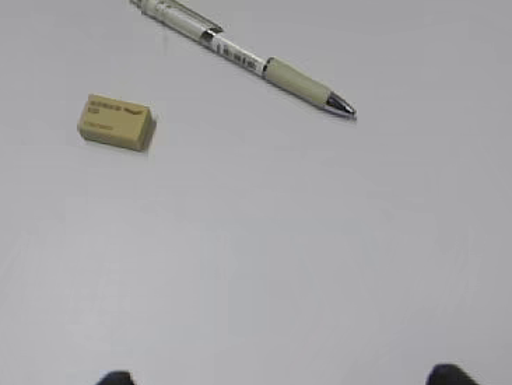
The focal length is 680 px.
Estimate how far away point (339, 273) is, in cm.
33.6
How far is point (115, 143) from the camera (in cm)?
35.3
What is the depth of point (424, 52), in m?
0.39
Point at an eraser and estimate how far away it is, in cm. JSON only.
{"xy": [111, 121], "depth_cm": 34.9}
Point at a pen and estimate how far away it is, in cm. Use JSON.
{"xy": [160, 7], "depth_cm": 37.8}
